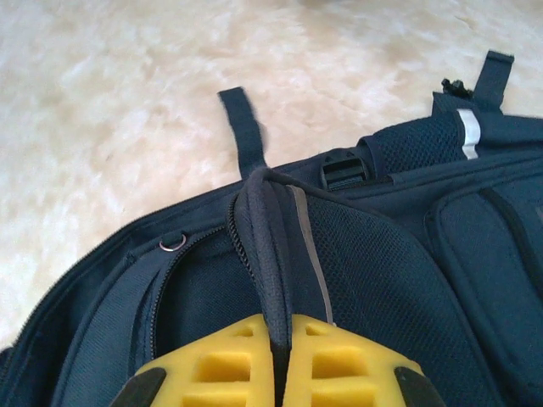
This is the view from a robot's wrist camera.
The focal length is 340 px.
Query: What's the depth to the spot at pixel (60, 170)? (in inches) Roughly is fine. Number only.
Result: 12
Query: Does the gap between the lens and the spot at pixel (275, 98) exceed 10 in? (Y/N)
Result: Y
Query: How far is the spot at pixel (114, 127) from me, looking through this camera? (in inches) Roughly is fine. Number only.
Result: 12
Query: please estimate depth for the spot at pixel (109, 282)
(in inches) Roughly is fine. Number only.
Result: 7
